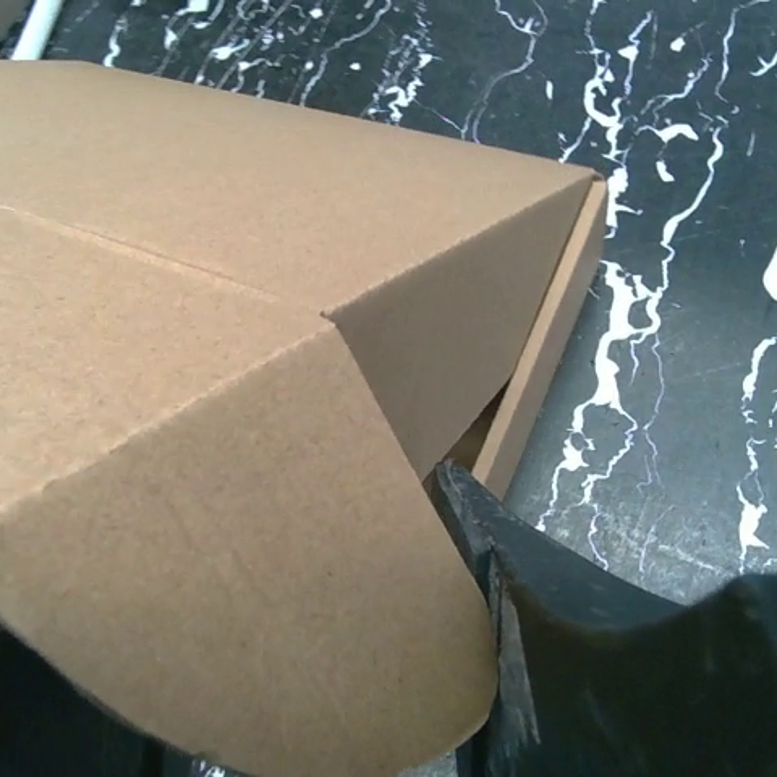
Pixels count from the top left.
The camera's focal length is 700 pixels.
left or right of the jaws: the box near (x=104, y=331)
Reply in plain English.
From what I can see, left.

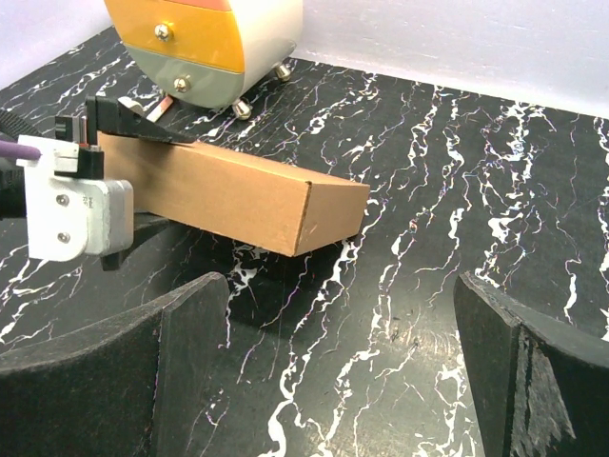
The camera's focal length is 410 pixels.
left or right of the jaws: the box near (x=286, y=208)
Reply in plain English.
From what I can see, left.

